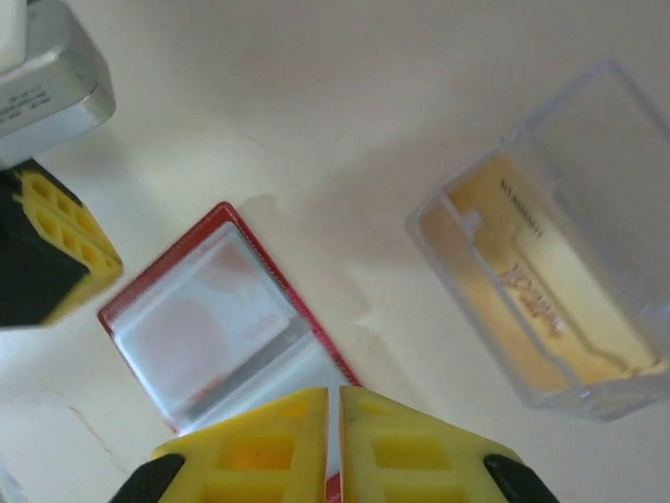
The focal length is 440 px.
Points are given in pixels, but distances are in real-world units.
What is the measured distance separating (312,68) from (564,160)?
5.14 inches

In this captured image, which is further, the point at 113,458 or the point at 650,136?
the point at 113,458

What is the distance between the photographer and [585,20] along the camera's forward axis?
0.645ft

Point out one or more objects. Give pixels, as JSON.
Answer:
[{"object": "clear box", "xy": [595, 110]}]

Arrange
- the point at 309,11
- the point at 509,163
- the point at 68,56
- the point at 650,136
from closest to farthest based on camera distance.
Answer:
the point at 68,56 → the point at 509,163 → the point at 650,136 → the point at 309,11

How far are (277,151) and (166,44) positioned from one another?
0.096 meters

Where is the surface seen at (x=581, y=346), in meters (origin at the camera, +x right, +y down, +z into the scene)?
(0.092, 0.036, 0.163)

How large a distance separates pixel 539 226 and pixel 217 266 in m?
0.151

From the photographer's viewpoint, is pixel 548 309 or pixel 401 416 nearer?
pixel 401 416

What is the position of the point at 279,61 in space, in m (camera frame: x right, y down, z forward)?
(-0.029, -0.101, 0.230)

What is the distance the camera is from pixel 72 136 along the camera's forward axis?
132 millimetres

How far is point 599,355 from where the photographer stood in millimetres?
158

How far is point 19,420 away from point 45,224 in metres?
0.169

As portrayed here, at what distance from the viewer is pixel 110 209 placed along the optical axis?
25.2 centimetres

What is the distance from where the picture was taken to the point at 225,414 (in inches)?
8.68

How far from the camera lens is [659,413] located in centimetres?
18.4

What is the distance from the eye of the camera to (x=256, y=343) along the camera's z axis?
0.217 m

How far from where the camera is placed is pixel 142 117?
9.79 inches
